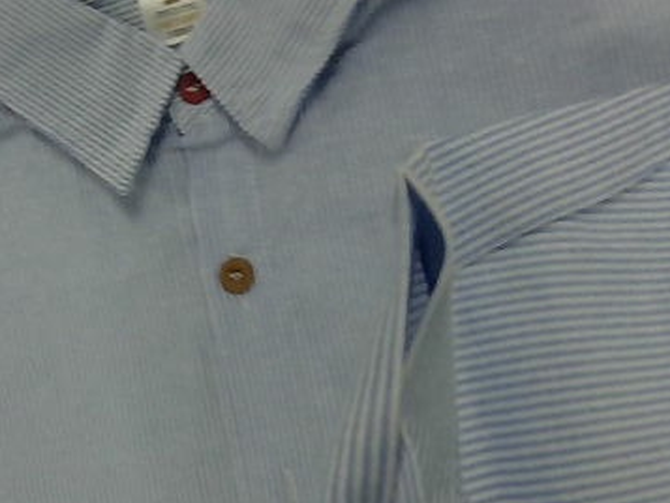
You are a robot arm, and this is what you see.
What depth does the camera see the collar at 173,42 at, in centimeters? Digits only. Write 'skip' for anything that's not in the picture. Answer: 31.8
What's the 3D distance the surface at 494,286 to the surface at 199,321, in centimeters? Digits only. Answer: 11.4
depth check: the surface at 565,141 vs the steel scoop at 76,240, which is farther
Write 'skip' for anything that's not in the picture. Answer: skip
